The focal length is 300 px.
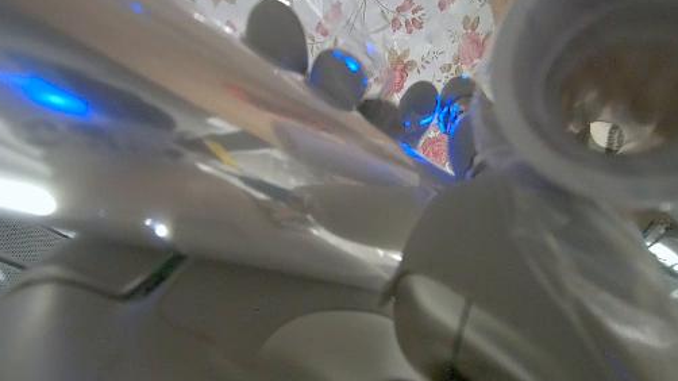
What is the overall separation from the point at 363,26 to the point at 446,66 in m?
0.177

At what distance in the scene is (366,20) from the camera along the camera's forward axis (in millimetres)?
486

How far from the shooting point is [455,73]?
0.572 m

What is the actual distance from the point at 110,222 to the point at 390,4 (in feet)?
1.726

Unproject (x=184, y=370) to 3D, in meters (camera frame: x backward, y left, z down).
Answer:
(-0.047, 0.024, 0.026)

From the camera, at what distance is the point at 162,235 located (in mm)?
62

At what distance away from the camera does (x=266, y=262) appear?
0.212 feet

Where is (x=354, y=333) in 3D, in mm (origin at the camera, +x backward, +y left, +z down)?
(-59, -3, 26)

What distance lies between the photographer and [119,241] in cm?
6.0

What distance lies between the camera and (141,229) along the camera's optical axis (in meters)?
0.061

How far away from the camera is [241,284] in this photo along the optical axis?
6.0 cm

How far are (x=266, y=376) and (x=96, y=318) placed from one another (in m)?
0.029

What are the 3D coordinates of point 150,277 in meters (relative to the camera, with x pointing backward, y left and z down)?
(-0.058, 0.037, 0.016)

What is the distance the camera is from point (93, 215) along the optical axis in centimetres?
5.9

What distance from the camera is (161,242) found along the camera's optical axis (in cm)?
6.2
